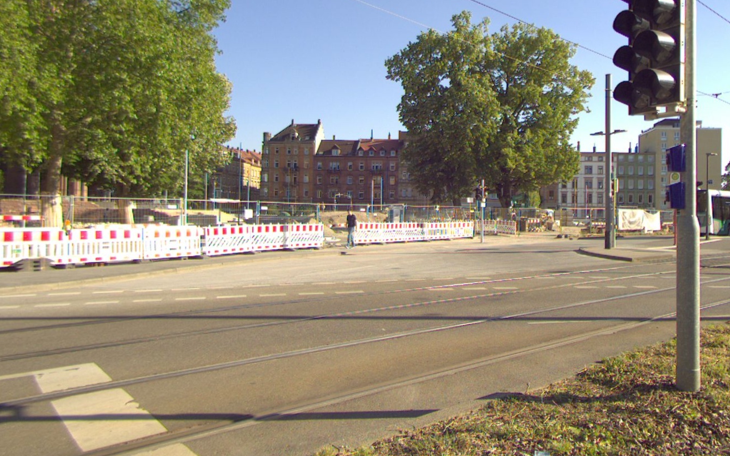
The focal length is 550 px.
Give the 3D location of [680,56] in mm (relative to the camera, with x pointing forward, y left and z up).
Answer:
(3693, -2275, 1184)

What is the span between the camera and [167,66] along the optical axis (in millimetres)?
26586

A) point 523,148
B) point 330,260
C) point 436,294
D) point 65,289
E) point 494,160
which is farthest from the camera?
point 494,160

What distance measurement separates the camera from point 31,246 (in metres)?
22.6

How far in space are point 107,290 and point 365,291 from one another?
4.87m

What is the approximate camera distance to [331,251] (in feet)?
70.5

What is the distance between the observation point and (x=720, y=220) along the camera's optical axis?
115 ft

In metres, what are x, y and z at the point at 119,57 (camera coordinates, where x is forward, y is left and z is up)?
(30.59, 13.16, 8.88)

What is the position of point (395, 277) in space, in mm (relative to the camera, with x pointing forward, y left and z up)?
(11975, -699, -1028)

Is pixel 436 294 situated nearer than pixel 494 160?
Yes

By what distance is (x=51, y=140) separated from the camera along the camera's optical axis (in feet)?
101

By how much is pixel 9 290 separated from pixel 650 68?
11.4 metres

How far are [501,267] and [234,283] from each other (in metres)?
6.62

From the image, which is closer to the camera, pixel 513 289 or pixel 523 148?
pixel 513 289

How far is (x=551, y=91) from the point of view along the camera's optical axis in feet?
180

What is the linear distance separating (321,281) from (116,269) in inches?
225

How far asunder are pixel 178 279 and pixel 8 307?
3823mm

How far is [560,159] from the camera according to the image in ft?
171

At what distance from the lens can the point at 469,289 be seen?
10.2m

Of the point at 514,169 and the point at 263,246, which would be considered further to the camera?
the point at 514,169

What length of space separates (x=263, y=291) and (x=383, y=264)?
5735mm

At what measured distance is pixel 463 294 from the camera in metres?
9.64

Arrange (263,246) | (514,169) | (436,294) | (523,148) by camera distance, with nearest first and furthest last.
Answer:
(436,294), (263,246), (523,148), (514,169)
